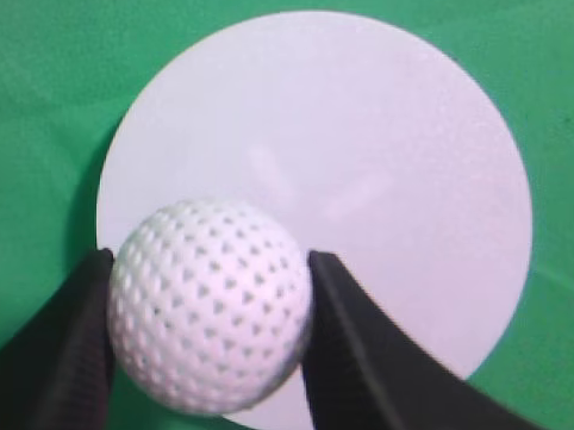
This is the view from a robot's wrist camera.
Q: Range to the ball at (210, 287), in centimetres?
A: around 9.2 centimetres
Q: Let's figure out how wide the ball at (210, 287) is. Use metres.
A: around 0.034 metres
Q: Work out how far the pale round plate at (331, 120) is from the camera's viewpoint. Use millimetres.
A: around 166 millimetres
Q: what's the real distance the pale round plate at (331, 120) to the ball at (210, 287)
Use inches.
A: around 3.4 inches
